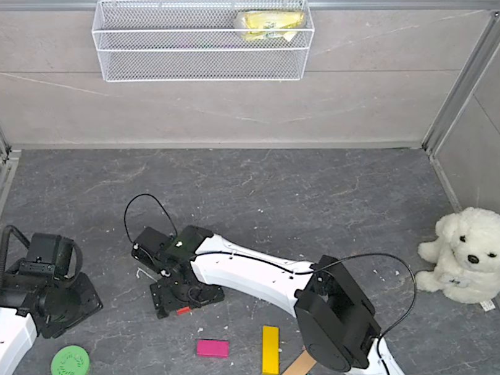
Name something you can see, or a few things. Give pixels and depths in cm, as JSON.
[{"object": "yellow block", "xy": [270, 354], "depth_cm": 86.1}, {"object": "magenta block", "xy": [212, 349], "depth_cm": 88.1}, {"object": "green lid jar", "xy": [70, 365], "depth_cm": 81.8}, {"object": "white wire basket", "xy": [236, 42], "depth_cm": 90.8}]
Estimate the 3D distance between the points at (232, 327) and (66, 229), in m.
0.450
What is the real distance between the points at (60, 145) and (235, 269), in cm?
80.0
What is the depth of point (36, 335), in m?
0.558
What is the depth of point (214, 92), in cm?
113.9
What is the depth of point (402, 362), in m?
0.869
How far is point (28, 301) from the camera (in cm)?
54.2
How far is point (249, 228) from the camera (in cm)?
106.5
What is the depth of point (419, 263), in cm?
100.7
